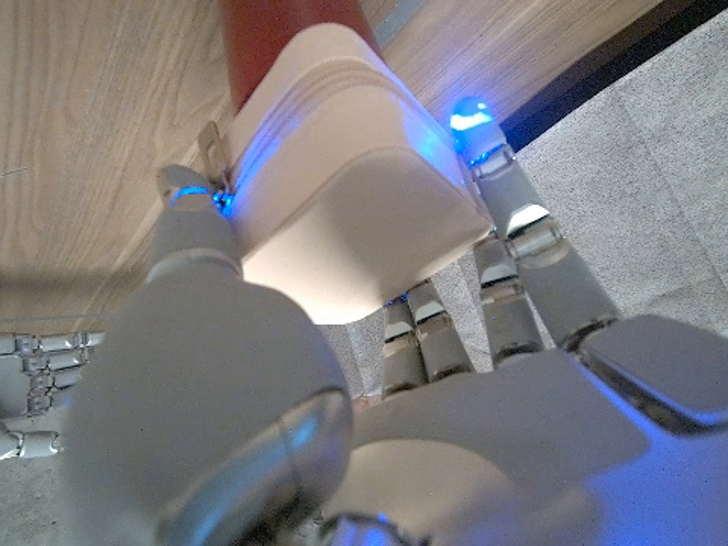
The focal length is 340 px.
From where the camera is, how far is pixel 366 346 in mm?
553

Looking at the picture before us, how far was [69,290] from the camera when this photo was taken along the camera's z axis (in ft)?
1.639

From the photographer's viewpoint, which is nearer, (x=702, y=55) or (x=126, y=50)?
(x=126, y=50)

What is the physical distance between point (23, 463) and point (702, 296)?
1051 mm

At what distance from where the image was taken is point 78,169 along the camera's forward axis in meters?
0.309

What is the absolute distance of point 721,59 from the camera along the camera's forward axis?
0.300m

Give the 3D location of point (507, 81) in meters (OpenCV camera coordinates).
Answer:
(0.159, -0.194, 0.379)

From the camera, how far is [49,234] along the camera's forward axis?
376 mm

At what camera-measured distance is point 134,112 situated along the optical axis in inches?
10.92

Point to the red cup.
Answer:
(284,37)

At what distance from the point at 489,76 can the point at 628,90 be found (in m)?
0.134

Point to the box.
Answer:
[342, 191]

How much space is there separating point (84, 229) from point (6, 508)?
0.576 meters

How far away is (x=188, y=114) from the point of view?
0.962 feet

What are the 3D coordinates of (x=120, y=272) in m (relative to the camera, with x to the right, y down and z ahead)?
(-0.355, 0.000, 0.495)

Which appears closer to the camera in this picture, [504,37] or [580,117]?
[504,37]

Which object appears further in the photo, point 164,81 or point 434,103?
point 434,103

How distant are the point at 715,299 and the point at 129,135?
0.528m

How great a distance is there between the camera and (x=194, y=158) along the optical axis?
1.101 feet
